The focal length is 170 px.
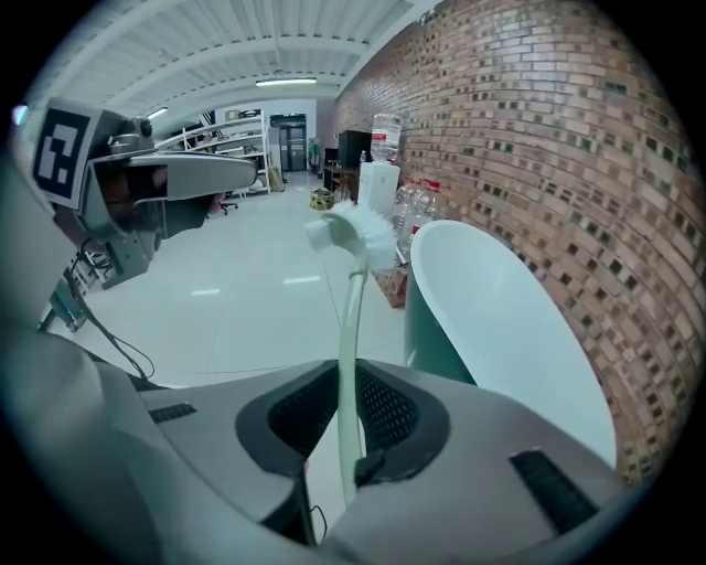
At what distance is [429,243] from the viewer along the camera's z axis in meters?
0.571

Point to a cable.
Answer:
(102, 326)

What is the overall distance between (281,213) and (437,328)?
9.403 feet

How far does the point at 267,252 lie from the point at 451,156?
1807 mm

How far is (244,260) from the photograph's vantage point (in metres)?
1.498

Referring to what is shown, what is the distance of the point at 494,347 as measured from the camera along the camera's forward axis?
57.5cm

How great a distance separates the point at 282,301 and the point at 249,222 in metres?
1.863

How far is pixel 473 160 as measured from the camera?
0.728 meters

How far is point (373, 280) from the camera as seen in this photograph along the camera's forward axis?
4.527 feet

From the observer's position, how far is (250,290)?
1199 millimetres

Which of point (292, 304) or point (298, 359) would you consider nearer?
point (298, 359)

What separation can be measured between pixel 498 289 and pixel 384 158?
1360 mm

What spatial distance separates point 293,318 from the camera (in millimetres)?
1038

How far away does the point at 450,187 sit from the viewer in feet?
3.136

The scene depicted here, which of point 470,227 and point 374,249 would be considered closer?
point 374,249

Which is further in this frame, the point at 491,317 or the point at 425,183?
the point at 425,183

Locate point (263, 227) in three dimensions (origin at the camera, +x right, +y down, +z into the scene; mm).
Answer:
(-1206, -686, 2120)

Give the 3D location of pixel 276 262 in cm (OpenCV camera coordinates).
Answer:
(-69.9, -14.4, 150.8)
